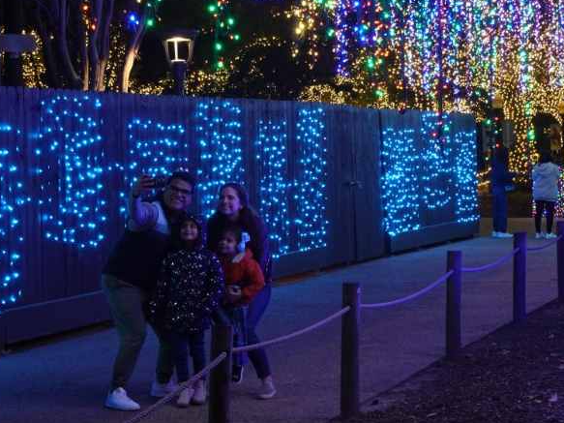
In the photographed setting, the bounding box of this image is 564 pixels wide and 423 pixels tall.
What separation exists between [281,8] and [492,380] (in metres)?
25.7

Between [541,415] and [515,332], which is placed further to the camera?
[515,332]

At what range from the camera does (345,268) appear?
60.6ft

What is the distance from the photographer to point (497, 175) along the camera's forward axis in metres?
23.9

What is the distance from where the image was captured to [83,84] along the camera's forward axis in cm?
1918

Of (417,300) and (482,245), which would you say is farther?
(482,245)

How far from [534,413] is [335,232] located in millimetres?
10736

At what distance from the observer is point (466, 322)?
12076mm

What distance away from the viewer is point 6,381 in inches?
359

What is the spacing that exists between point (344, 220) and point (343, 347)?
430 inches

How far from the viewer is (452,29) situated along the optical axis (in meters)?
27.9

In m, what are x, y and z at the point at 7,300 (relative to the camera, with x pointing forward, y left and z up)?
(10.61, 2.46, -0.80)

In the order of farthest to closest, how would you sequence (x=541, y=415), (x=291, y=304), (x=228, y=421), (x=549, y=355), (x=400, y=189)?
(x=400, y=189) > (x=291, y=304) > (x=549, y=355) > (x=541, y=415) > (x=228, y=421)

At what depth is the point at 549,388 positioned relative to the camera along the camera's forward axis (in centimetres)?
844

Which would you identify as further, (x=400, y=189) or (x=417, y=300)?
(x=400, y=189)

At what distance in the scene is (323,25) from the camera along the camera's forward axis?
30949 millimetres

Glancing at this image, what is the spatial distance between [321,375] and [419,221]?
1327cm

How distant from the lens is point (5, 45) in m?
15.4

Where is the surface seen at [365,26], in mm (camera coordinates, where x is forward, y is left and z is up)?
(24811, -1741, 3866)

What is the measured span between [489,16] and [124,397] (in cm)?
2136

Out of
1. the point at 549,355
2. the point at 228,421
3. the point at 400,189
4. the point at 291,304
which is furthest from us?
the point at 400,189

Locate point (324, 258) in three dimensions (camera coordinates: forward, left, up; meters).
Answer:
(17.88, -0.64, -0.71)

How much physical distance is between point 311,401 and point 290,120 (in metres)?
9.15
